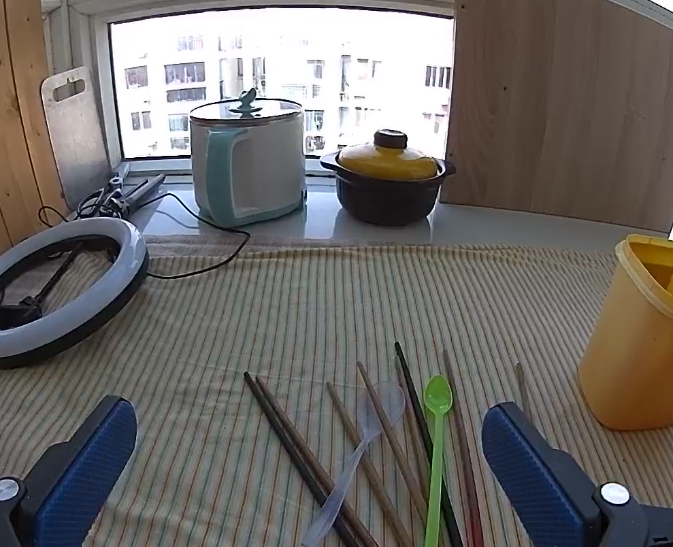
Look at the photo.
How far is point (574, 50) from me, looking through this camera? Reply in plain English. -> Along the camera's viewing axis, point (574, 50) is 54.0 cm out.
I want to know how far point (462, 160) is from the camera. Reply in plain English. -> In this image, the depth of point (462, 160) is roughly 64.6 cm.
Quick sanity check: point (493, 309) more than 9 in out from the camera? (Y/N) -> Y
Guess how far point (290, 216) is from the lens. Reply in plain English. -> Point (290, 216) sits 60.3 cm from the camera.
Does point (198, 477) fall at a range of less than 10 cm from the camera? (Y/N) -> N
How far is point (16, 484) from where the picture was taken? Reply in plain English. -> Point (16, 484) sits 5.6 cm from the camera.
